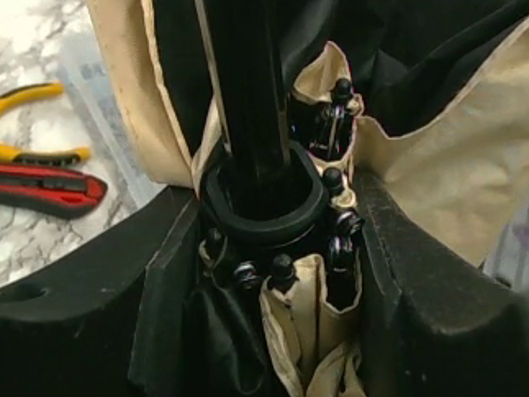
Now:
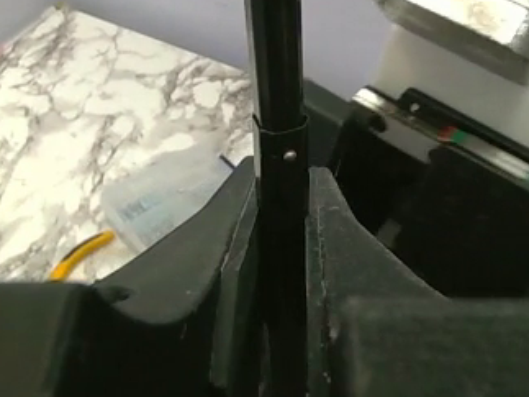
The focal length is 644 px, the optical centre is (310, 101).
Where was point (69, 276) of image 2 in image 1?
[0, 119]
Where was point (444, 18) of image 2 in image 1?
moved
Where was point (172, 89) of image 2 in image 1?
out of view
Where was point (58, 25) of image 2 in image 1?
out of view
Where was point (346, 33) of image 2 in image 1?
out of view
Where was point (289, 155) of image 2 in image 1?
moved
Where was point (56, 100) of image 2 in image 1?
out of view
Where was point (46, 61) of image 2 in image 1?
out of view
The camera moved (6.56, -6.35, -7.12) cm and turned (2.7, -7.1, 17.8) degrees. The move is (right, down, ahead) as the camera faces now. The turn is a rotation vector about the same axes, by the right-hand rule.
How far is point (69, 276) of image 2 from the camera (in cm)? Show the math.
Match in image 1: (0, 119)
Lens distortion: small
With the camera's turn undone = (0, 119) rotated by (-2.7, 7.1, -17.8) degrees = (114, 225)
Parallax in y = 225 - 276 = -51 px
Pixels from centre = 225 - 101 = 124 px
Depth = (focal length × move down - pixels from centre × move ahead) / parallax = (644 × (-6.35) - 124 × (-7.12)) / (-51) = (-4089.4 - (-882.88)) / (-51) = -3206.52 / (-51) = 62.9 cm
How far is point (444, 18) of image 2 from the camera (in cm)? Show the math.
Match in image 1: it moved, so can't triangulate
Depth ≈ 15.3 cm
